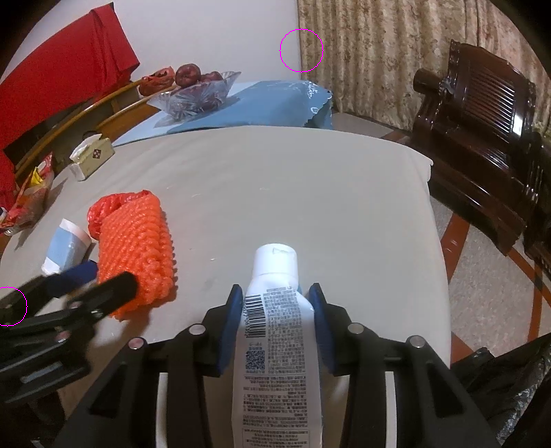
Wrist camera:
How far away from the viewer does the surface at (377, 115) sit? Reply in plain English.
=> Approximately 62.5 inches.
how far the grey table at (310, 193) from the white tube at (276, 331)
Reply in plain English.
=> Roughly 5.4 inches in a straight line.
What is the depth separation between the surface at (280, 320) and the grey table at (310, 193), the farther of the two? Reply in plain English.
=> I'd say 3.8 inches.
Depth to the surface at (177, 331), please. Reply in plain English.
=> About 4.8 inches from the camera.
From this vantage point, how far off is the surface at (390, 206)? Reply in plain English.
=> It's roughly 6.9 inches from the lens.
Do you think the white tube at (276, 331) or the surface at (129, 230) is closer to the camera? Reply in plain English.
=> The white tube at (276, 331) is in front.
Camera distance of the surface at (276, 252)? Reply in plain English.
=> 4.9 inches.
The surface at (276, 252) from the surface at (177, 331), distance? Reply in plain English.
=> 3.4 inches
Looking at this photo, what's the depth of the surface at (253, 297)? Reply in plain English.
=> Roughly 4.3 inches.
